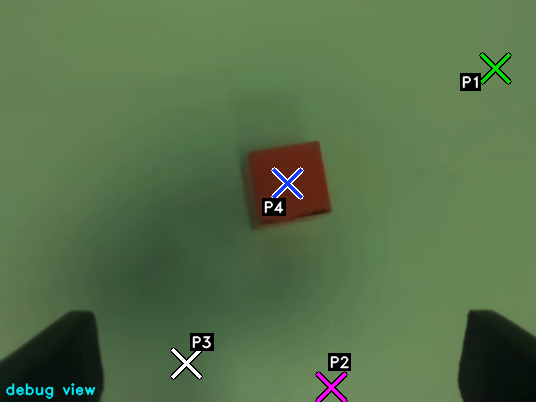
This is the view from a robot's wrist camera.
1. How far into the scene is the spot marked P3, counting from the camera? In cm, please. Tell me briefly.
30.7 cm from the camera.
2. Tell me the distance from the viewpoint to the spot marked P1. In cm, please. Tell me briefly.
Close to 35.9 cm.
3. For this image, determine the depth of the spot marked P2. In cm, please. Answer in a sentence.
It's about 31.3 cm away.
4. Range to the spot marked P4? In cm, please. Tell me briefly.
28.8 cm, roughly.
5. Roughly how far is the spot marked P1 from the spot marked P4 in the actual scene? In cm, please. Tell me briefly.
Around 18.3 cm.
